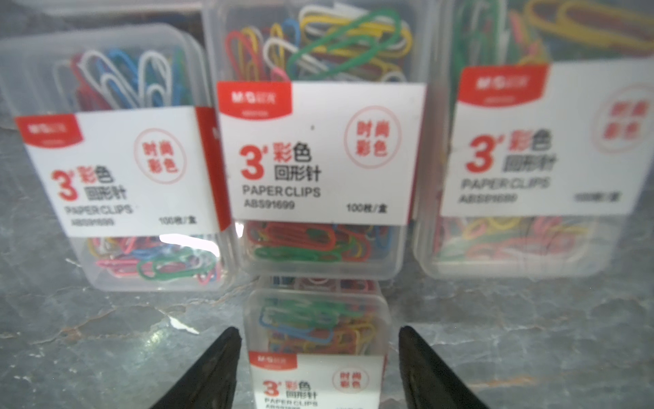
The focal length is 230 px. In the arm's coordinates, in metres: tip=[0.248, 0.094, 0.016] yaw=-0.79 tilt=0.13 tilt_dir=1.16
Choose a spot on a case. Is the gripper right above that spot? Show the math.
Case: pixel (521, 247)
Spot straight below the gripper: (321, 334)
Error right in the image ≈ 0.055 m
Error up in the image ≈ 0.048 m
Image right, in the arm's axes = (cos(yaw), sin(yaw)) = (cos(-0.79), sin(-0.79)) = (0.704, -0.710)
Image up, in the arm's axes = (-sin(yaw), cos(yaw)) = (0.710, 0.704)
Move = error right * image right + error up * image up = 0.055 * (0.704, -0.710) + 0.048 * (0.710, 0.704) = (0.073, -0.005) m
New position = tip + move = (0.248, 0.094) + (0.073, -0.005) = (0.321, 0.089) m
Length of the move = sqrt(0.073^2 + (-0.005)^2) = 0.073 m
Lined up (within 0.02 m)? 0.073 >= 0.02, so no
